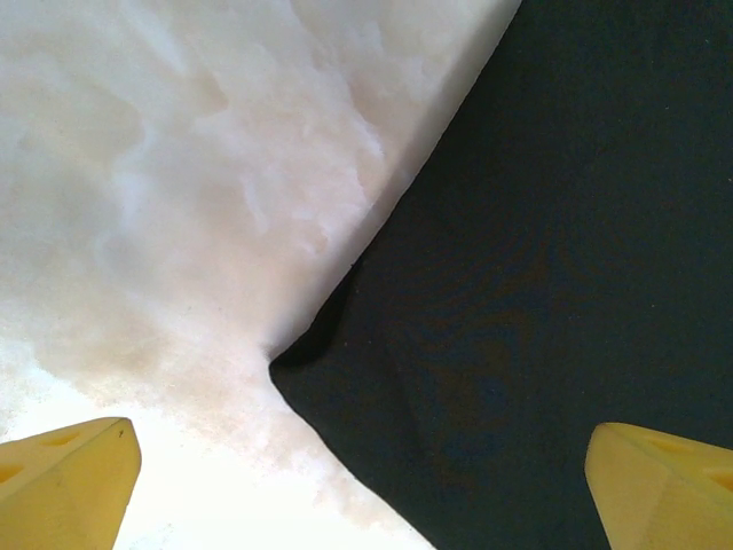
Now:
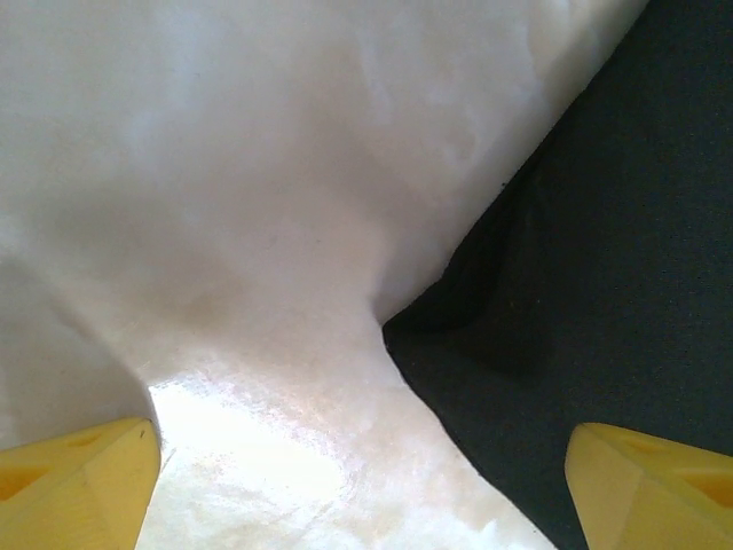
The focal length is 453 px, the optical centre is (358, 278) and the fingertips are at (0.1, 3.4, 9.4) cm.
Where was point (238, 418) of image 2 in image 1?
[166, 436]
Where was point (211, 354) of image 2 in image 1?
[145, 388]
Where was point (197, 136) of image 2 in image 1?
[138, 246]
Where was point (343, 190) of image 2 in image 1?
[236, 275]
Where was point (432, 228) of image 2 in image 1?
[301, 296]
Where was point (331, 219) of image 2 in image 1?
[229, 294]
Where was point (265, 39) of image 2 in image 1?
[181, 187]
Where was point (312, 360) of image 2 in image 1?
[219, 392]
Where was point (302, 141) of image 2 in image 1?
[208, 246]
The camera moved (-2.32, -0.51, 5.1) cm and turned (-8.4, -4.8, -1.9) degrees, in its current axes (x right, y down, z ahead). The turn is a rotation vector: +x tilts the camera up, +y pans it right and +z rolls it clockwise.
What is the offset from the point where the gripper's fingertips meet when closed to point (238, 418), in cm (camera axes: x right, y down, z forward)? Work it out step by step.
Match in image 1: (166, 436)
Lens distortion: small
Corrected for the turn = (166, 436) rotated by (8.4, 4.8, 1.9) degrees = (212, 356)
Shift in y = 356 - 418 = -62 px
Pixels from centre = 356 - 278 = 78 px
Depth = (focal length * move down - pixels from centre * move ahead) / shift = (453 * (-0.51) - 78 * 5.1) / (-62) = (-231.03 - 397.8) / (-62) = -628.83 / (-62) = 10.1 cm
Right of the camera = (x - centre x) * depth / focal length = (238 - 358) * 10.1 / 453 = -2.7 cm
Down from the camera = (y - centre y) * depth / focal length = (418 - 278) * 10.1 / 453 = 3.1 cm
Offset = (right, down, depth) - fingertips = (-2.7, 3.1, 10.1) - (0.1, 3.4, 9.4) = (-2.8, -0.3, 0.7) cm
Between the fingers? maybe
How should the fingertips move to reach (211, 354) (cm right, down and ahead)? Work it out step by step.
Match in image 1: (145, 388)
Lens distortion: small
Corrected for the turn = (145, 388) rotated by (8.4, 4.8, 1.9) degrees = (192, 311)
Shift in y = 311 - 354 = -43 px
Pixels from centre = 311 - 278 = 33 px
Depth = (focal length * move down - pixels from centre * move ahead) / shift = (453 * (-0.51) - 33 * 5.1) / (-43) = (-231.03 - 168.3) / (-43) = -399.33 / (-43) = 9.3 cm
Right of the camera = (x - centre x) * depth / focal length = (211 - 358) * 9.3 / 453 = -3.0 cm
Down from the camera = (y - centre y) * depth / focal length = (354 - 278) * 9.3 / 453 = 1.6 cm
Offset = (right, down, depth) - fingertips = (-3.0, 1.6, 9.3) - (0.1, 3.4, 9.4) = (-3.1, -1.8, -0.1) cm
Between the fingers? maybe
